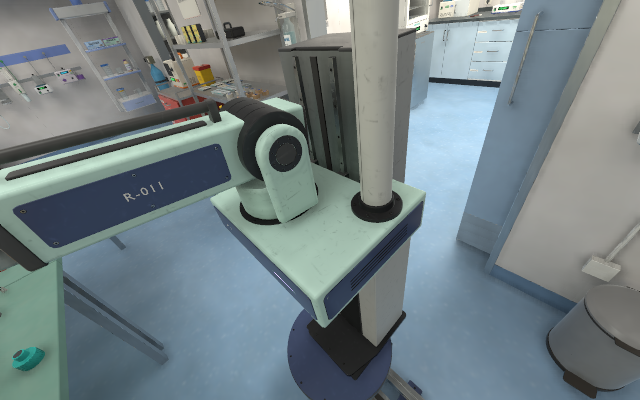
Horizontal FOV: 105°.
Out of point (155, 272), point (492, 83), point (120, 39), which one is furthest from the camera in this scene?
point (120, 39)

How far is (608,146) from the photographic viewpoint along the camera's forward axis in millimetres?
796

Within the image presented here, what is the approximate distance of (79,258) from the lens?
2.05 meters

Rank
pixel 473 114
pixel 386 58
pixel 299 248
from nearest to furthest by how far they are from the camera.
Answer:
pixel 386 58
pixel 299 248
pixel 473 114

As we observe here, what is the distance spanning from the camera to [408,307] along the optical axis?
1331 mm

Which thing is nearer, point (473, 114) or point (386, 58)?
point (386, 58)

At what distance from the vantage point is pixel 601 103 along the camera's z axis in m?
0.76

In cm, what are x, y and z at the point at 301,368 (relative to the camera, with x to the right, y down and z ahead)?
(-7.3, 66.7, 97.4)

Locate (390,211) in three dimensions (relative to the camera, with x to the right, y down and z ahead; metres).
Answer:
(0.118, 0.019, 0.411)

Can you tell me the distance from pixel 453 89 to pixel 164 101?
3.89 meters

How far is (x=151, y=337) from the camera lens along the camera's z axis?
1.29 metres

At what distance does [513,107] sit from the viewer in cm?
103.2

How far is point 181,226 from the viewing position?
2.17 metres

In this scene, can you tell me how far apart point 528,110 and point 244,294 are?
5.647 ft

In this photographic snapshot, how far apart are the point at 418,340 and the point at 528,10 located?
55.55 inches

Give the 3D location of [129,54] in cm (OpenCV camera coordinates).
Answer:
(-306.5, -234.1, 396.2)

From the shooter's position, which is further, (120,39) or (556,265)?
(120,39)

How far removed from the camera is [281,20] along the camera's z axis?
59.46 inches

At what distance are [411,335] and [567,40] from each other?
132.9cm

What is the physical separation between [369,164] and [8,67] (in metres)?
5.65

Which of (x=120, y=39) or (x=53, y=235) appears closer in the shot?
(x=53, y=235)

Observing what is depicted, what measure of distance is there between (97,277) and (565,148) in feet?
9.29

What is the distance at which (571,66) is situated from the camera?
2.802ft
